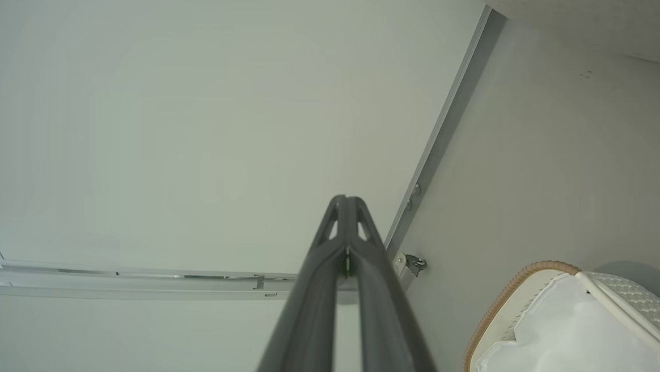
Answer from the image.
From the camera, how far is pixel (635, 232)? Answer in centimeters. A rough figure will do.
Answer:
36cm.
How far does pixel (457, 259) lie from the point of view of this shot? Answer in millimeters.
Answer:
728mm.
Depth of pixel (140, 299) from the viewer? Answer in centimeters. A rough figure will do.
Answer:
80cm.
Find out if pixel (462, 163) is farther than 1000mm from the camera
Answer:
No.
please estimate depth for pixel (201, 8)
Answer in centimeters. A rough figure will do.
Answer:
56cm.
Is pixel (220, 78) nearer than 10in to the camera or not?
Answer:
No.
